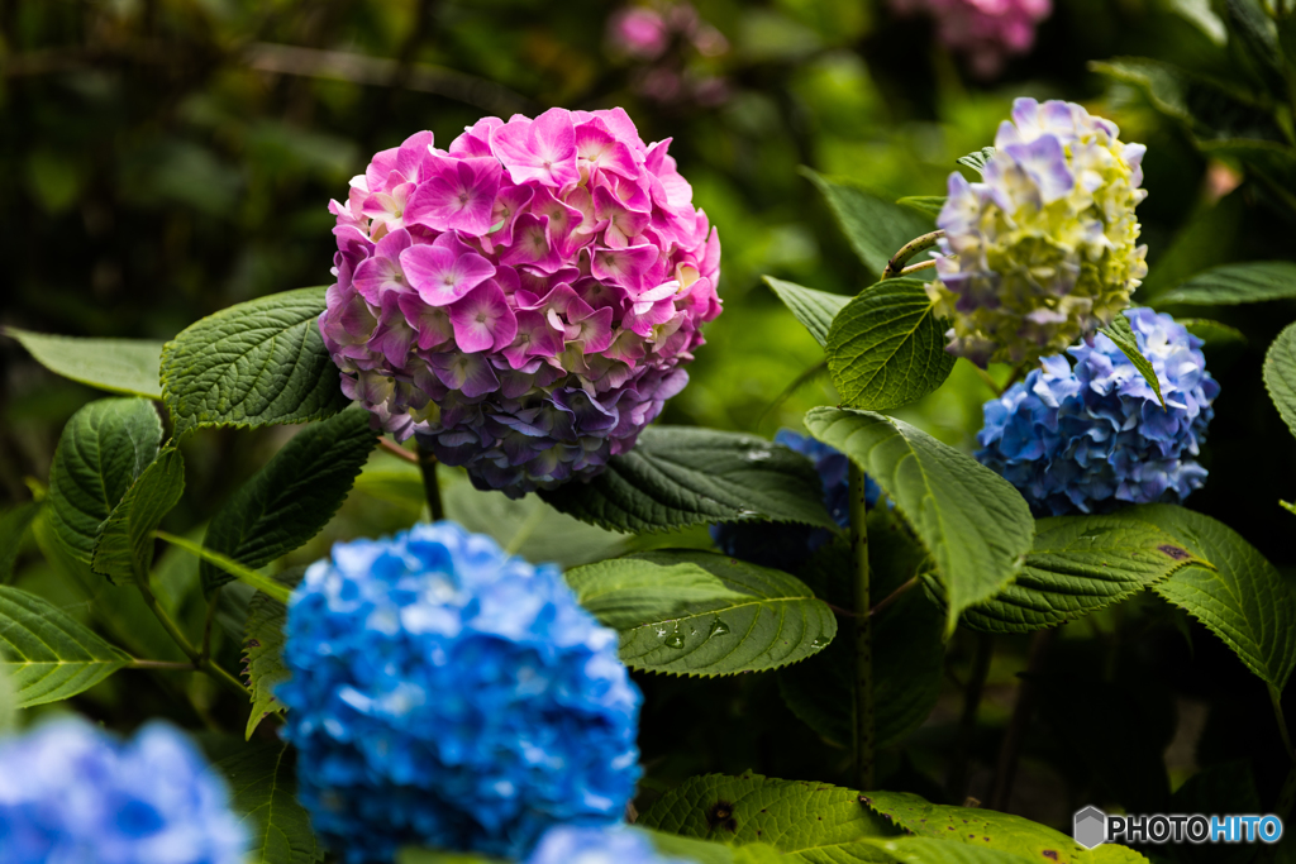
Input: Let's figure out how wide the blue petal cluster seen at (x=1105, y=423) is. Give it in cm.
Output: I'd say 11.4 centimeters.
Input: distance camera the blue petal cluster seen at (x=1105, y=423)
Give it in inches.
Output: Roughly 26.3 inches from the viewpoint.
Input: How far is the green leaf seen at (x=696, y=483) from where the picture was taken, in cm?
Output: Somewhere near 68.1 centimeters.
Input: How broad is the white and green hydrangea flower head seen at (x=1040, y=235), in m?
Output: I'd estimate 0.105 meters.
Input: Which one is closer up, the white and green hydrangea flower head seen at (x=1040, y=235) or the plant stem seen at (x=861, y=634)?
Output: Should be the white and green hydrangea flower head.
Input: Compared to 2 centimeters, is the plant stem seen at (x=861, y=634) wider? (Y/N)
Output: N
